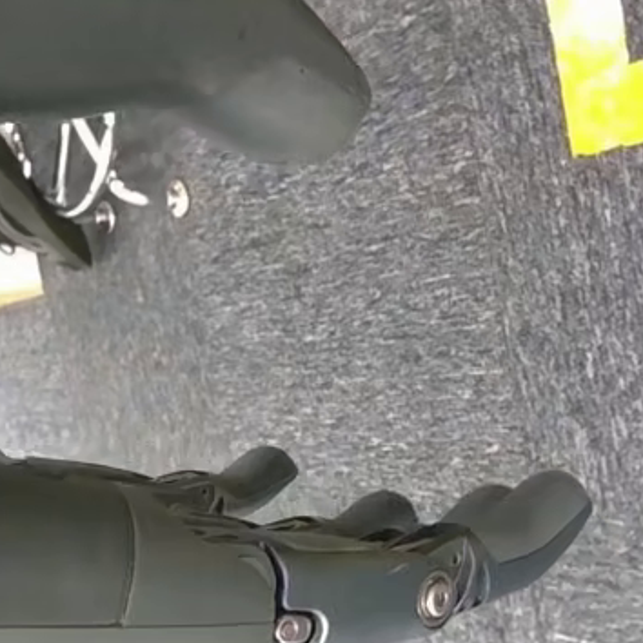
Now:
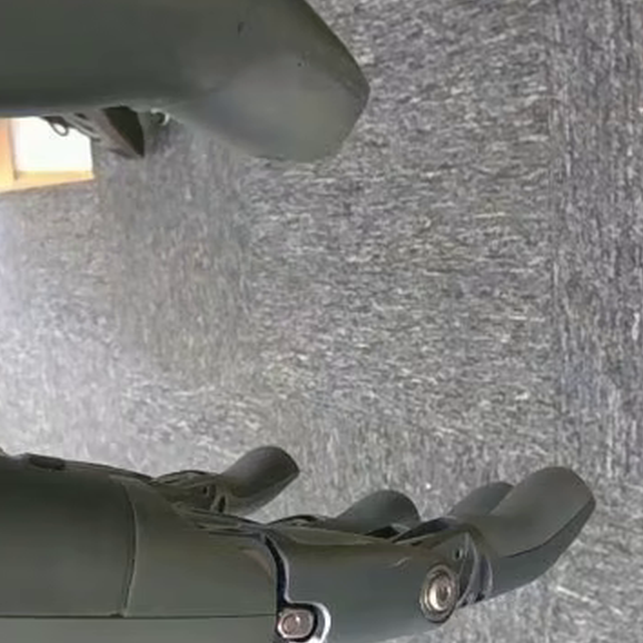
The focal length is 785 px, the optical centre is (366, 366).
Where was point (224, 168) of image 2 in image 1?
[173, 267]
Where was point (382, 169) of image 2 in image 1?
[327, 249]
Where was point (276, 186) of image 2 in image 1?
[227, 278]
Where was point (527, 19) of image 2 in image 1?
[445, 92]
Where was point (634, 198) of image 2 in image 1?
[569, 245]
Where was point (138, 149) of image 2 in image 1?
[86, 259]
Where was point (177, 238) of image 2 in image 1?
[133, 341]
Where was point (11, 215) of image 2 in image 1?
out of view
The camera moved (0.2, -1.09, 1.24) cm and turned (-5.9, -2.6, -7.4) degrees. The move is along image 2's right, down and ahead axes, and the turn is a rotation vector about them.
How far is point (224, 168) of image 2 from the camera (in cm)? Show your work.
Same point in image 1: (173, 267)
Lens distortion: small
With the camera's turn undone = (173, 267) rotated by (5.9, 2.6, 7.4) degrees = (227, 163)
Disparity in y = 163 - 168 = -5 px, too small to triangulate
Estimated depth: about 123.1 cm
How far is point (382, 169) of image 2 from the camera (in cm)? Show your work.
Same point in image 1: (327, 249)
Lens distortion: small
With the camera's turn undone = (327, 249) rotated by (5.9, 2.6, 7.4) degrees = (383, 163)
Disparity in y = 163 - 169 = -6 px, too small to triangulate
Estimated depth: about 94.5 cm
